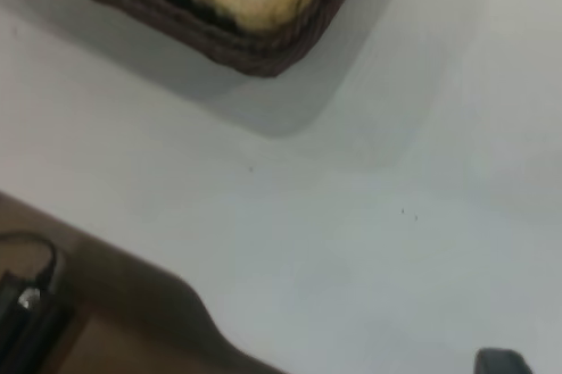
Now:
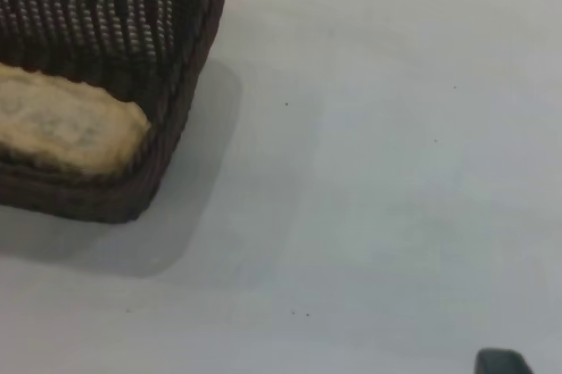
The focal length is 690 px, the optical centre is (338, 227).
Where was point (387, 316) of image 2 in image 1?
[494, 237]
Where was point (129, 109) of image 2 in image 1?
out of view
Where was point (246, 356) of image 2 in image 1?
[349, 239]
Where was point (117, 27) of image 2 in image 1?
out of view
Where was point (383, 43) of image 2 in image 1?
out of view
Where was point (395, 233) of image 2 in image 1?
[526, 154]
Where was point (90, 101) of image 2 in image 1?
out of view
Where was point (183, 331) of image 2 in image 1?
[297, 199]
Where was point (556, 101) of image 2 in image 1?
out of view
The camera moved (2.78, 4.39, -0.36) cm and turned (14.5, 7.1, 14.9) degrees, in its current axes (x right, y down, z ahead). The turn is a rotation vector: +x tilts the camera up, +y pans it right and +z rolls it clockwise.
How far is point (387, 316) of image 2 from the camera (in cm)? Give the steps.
Match in image 1: (494, 237)
Lens distortion: small
With the camera's turn undone = (494, 237) rotated by (-14.5, -7.1, -14.9) degrees = (430, 382)
Disparity in y = 382 − 316 = 66 px
Pixels from centre = 382 − 227 = 155 px
Depth = (focal length × move down − pixels from centre × move ahead) / disparity = (690 × 4.39 − 155 × (-0.36)) / 66 = (3029.1 − (-55.8)) / 66 = 3084.9 / 66 = 46.7 cm
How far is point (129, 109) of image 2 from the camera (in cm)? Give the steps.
Match in image 1: out of view, so can't triangulate
Estimated depth ≈ 46.7 cm
